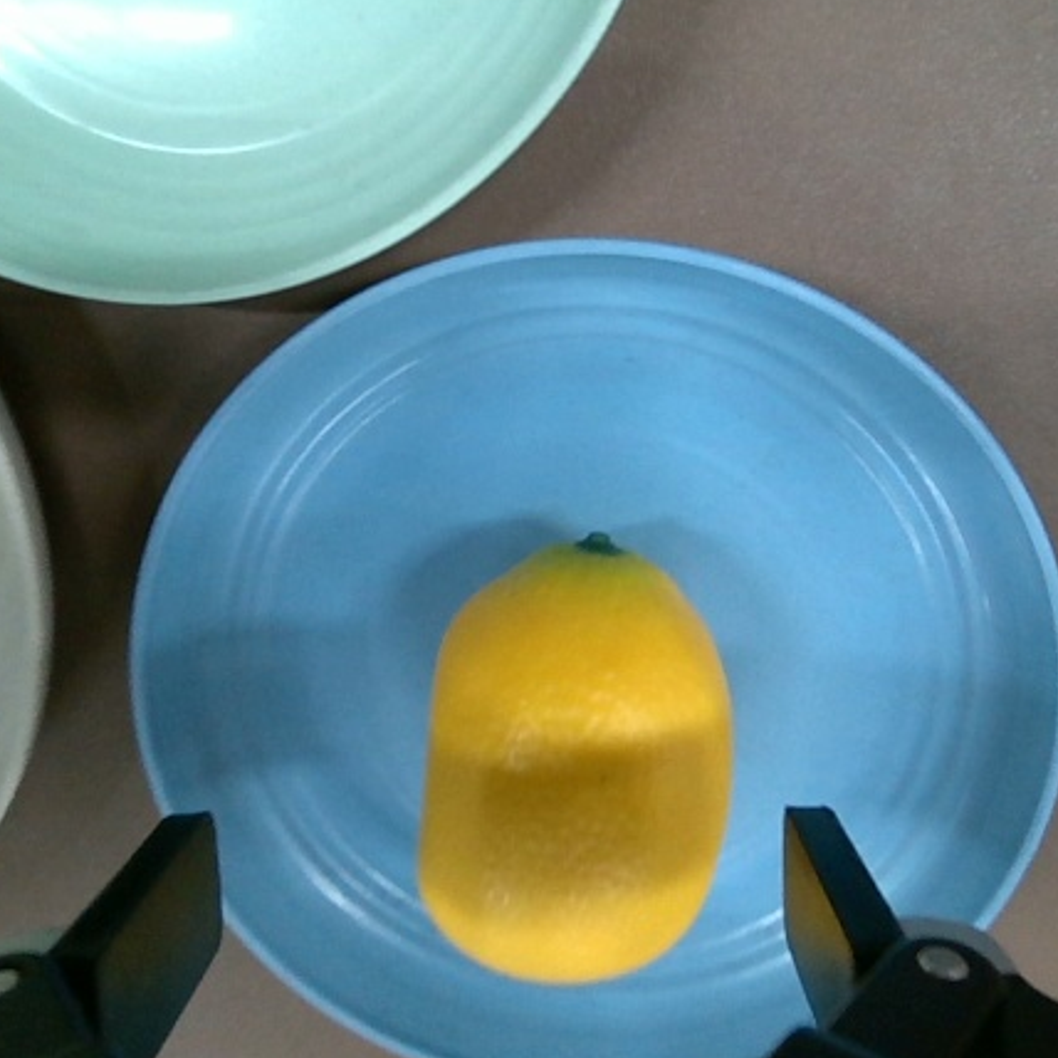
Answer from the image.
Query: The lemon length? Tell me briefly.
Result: around 0.081 m
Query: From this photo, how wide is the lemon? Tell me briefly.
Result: Something like 0.057 m.
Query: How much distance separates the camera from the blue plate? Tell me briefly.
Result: That's 0.201 m.
